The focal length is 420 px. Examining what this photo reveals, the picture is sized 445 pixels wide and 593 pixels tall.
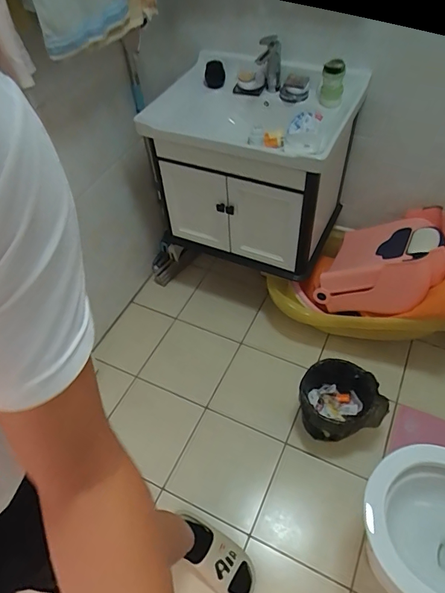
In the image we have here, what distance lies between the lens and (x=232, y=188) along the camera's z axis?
1.31 metres

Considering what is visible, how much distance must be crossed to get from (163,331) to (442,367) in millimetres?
1125

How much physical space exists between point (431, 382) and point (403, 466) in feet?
2.14

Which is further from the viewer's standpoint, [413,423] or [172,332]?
[172,332]

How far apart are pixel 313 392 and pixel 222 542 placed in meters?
0.54

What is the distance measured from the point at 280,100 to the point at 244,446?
1.18m

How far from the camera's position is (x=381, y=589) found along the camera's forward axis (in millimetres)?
1146

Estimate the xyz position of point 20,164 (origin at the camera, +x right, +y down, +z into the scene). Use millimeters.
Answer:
(-102, -67, 212)

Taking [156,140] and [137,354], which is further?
[137,354]

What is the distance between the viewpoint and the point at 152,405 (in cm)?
155.7

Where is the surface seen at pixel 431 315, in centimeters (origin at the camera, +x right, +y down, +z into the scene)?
(64.3, 5.8, 128.1)

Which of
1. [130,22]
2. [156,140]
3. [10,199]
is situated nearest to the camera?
[10,199]

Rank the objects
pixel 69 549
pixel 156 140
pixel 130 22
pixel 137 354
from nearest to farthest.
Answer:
1. pixel 69 549
2. pixel 130 22
3. pixel 156 140
4. pixel 137 354

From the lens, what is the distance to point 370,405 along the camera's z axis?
1.27 meters

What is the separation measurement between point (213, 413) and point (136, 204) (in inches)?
34.02

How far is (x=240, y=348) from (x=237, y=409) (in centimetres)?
25.0

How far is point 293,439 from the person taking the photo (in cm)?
142.8

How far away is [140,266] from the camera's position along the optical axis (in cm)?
187.4

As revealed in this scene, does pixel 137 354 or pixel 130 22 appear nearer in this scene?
pixel 130 22

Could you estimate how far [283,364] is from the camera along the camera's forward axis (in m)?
1.60

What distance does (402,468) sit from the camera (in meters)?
1.00

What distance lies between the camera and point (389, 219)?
5.527ft

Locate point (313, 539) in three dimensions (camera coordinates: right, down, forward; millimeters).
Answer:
(267, 716, 1225)
